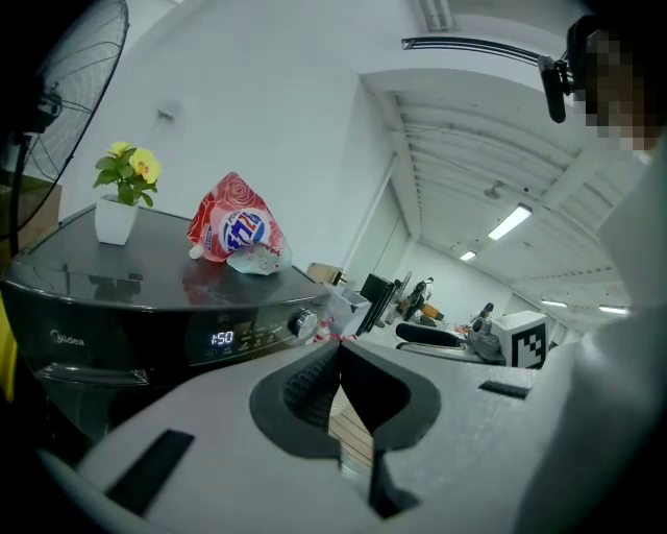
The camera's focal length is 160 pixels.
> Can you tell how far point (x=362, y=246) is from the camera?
2.51 m
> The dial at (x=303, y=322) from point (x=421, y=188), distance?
3.22 m
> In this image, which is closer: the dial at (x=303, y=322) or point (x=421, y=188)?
The dial at (x=303, y=322)
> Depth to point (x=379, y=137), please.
1.42 m
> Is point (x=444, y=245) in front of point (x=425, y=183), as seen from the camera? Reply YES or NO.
NO
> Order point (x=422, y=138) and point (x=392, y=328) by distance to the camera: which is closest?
Point (x=422, y=138)
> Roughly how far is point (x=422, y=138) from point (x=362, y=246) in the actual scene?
1.75 m
